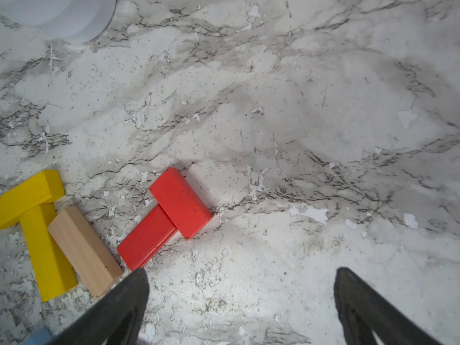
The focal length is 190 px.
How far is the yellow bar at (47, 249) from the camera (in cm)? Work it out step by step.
Physical span: about 9.1 cm
Edge pixels: (35, 206), (60, 294)
Apparent span = sqrt((60 - 35)^2 + (294 - 206)^2) = 91 px
Depth = focal length * physical span / apparent span = 190 * 9.1 / 91 = 19.0 cm
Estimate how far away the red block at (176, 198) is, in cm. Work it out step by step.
Physical span: about 6.0 cm
Edge pixels: (159, 176), (200, 229)
Apparent span = sqrt((200 - 159)^2 + (229 - 176)^2) = 67 px
Depth = focal length * physical span / apparent span = 190 * 6.0 / 67 = 17.0 cm
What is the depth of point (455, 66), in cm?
16.1
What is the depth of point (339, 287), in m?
0.09
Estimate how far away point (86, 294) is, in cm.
21.0
